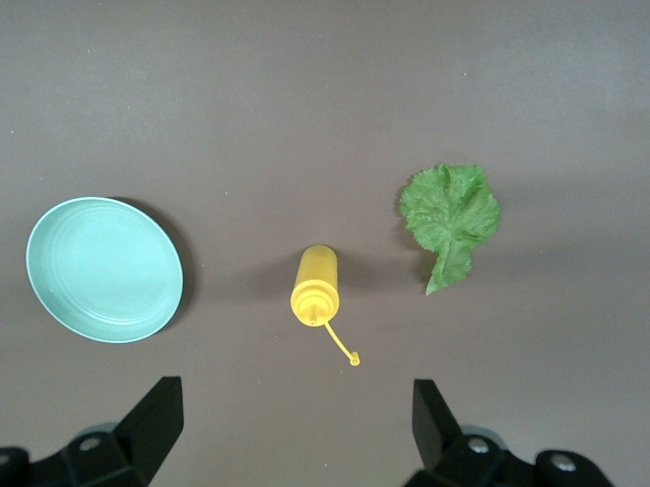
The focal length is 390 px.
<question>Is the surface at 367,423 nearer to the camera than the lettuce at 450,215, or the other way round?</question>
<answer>the lettuce at 450,215</answer>
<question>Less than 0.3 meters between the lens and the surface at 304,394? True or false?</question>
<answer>false</answer>
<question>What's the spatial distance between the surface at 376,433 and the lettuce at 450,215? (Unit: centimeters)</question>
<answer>34.8 centimeters</answer>
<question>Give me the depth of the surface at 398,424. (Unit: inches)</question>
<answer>23.1 inches</answer>
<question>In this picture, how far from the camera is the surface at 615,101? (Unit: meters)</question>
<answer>0.454 meters</answer>
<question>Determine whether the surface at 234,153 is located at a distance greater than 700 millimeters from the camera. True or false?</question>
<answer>false</answer>
